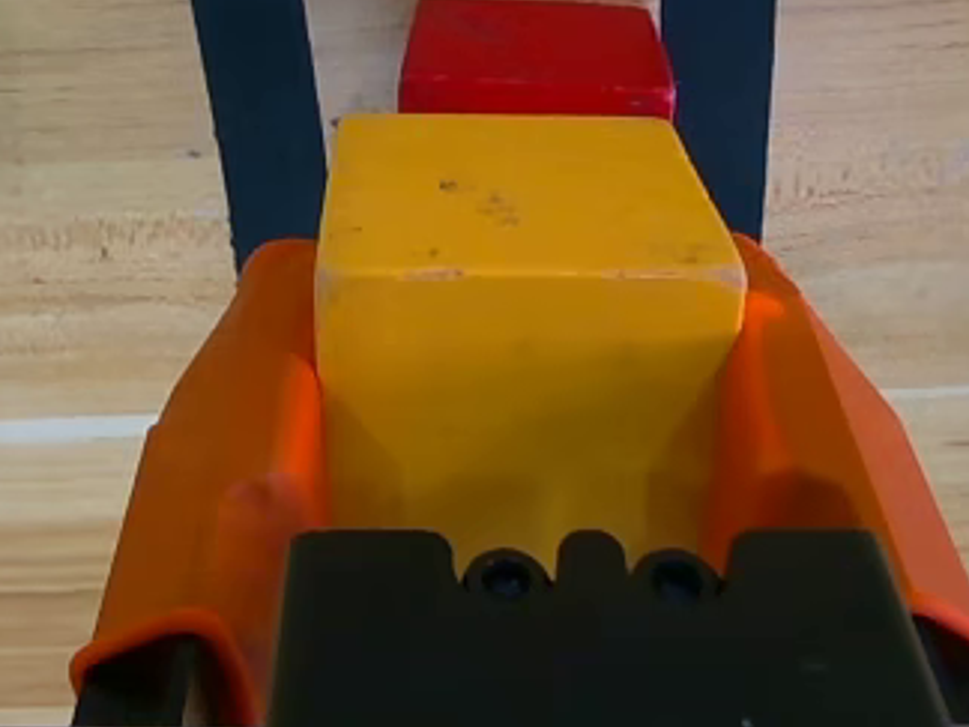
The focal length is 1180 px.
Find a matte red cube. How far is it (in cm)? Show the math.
Pixel: (480, 52)
Edges: (409, 53), (666, 59)
Size in the image = √((666 − 409)² + (59 − 53)²) = 257 px
Actual size ≈ 3.9 cm
Depth = focal length × actual size / size in the image = 1180 × 3.9 / 257 = 17.9 cm
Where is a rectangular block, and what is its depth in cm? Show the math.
Pixel: (527, 273)
Edges: (318, 339), (734, 339)
Size in the image = 734 − 318 = 416 px
Actual size ≈ 4.2 cm
Depth = focal length × actual size / size in the image = 1180 × 4.2 / 416 = 11.9 cm
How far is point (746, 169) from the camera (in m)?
0.217
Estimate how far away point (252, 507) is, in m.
0.100
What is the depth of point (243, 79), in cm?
21.3
